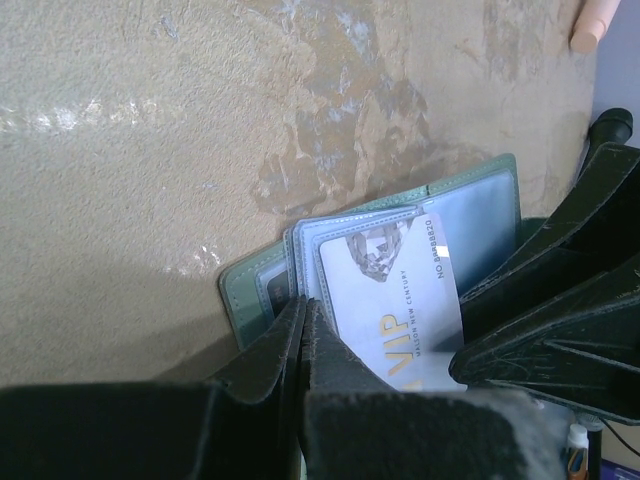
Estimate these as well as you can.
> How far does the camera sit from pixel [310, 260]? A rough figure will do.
147 mm.
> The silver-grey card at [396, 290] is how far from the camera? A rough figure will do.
157 mm.
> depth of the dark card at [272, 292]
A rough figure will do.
143 mm.
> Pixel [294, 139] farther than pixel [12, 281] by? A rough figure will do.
58 mm.
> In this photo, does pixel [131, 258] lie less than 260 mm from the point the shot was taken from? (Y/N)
Y.
